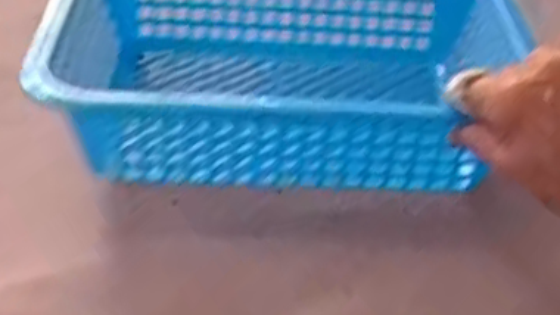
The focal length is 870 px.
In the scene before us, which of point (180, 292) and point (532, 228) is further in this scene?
point (532, 228)

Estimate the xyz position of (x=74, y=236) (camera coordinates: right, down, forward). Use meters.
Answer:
(-0.117, 0.045, 0.498)

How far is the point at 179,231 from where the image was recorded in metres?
0.499

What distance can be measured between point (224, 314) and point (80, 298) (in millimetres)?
77

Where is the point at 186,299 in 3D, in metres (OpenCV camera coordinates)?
(-0.049, 0.075, 0.461)

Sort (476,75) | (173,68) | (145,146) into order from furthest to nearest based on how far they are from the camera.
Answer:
(173,68) → (145,146) → (476,75)

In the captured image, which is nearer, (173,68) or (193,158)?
(193,158)

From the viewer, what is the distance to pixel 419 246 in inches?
20.48

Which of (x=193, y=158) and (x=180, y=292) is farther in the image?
(x=193, y=158)

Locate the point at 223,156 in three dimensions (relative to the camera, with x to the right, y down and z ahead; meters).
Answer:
(-0.033, 0.000, 0.507)

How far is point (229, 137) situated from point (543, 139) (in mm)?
177

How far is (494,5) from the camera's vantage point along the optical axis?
1.865 ft

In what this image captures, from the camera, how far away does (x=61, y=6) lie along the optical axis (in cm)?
53.8

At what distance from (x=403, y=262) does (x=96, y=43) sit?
254 mm

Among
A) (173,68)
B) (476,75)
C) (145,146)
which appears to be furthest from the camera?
(173,68)

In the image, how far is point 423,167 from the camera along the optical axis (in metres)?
0.519

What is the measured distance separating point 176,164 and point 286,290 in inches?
3.96

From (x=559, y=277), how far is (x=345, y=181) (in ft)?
0.450

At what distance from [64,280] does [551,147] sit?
0.263 metres

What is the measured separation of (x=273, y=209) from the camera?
1.850 ft

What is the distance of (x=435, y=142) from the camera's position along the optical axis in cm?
49.8

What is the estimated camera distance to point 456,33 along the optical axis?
2.009 ft

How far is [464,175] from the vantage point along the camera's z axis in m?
0.530
